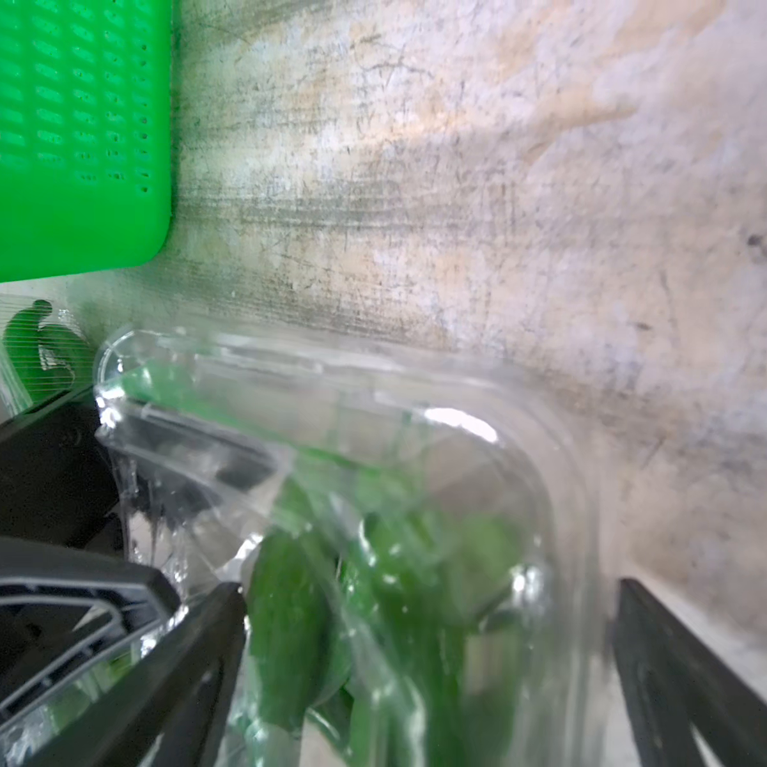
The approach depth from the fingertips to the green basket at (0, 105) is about 11 cm.
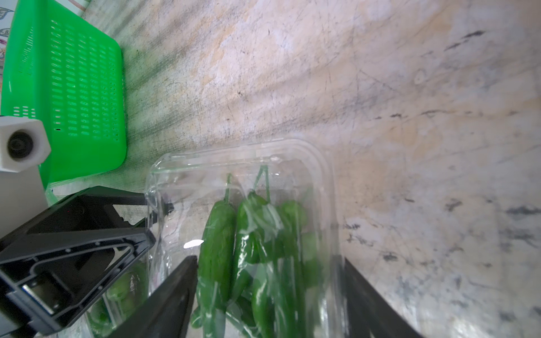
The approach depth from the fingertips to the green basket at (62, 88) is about 18 cm.
